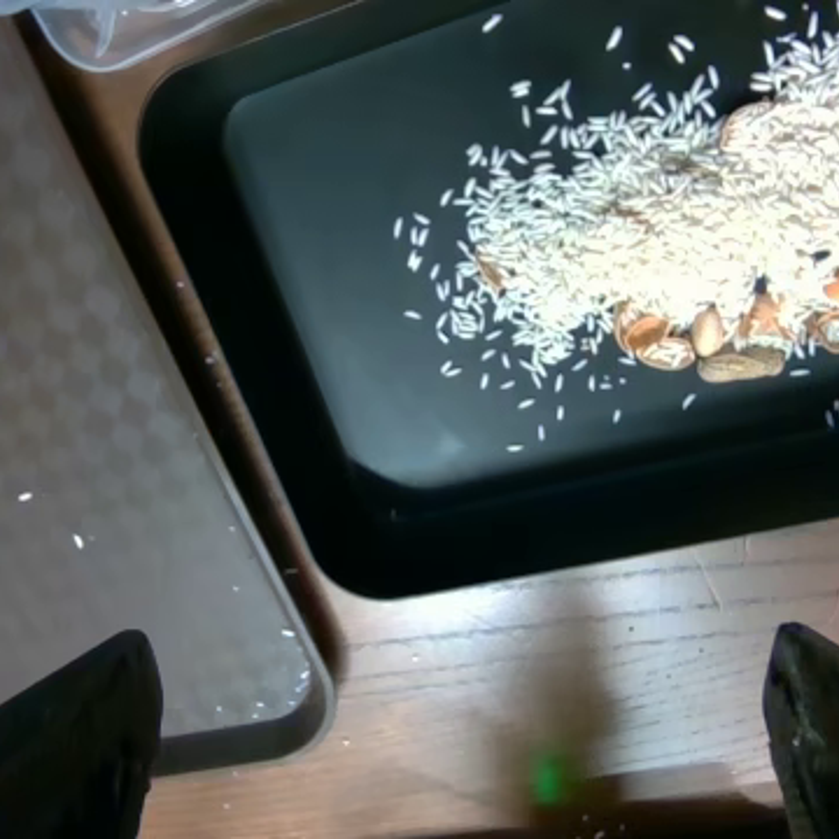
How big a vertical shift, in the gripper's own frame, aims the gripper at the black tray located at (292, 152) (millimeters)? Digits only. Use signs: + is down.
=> -47
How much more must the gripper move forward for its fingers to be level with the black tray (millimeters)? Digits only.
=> 195
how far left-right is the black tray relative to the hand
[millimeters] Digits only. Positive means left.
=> +53
